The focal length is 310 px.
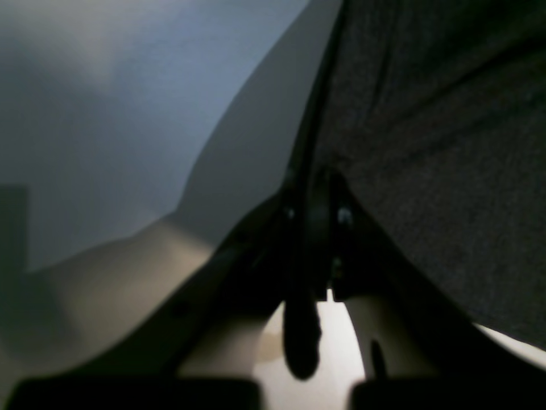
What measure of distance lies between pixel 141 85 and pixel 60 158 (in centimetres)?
3.6

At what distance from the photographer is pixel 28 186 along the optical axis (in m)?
0.111

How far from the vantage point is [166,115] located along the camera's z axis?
11.8 cm

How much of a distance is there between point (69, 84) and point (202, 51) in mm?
45

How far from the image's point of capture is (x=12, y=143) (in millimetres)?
109

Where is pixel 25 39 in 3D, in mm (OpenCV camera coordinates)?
(-78, -53, 107)

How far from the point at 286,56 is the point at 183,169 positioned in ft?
0.198

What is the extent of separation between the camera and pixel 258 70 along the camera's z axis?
12.3 centimetres

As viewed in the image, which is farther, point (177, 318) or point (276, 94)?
point (276, 94)

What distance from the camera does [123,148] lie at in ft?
0.379

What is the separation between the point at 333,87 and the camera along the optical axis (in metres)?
0.120

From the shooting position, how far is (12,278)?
11.3 centimetres

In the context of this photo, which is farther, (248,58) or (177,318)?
(248,58)

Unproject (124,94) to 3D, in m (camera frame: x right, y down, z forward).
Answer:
(-0.051, -0.038, 0.114)

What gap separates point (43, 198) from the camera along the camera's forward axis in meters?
0.112

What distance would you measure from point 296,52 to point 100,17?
0.224 feet

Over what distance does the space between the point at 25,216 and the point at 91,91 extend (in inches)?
1.83

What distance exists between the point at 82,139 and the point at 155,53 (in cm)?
3.9

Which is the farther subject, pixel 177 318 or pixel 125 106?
pixel 125 106

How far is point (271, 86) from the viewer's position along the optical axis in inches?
4.89

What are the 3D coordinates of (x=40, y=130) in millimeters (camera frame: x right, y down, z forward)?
(-75, -24, 110)
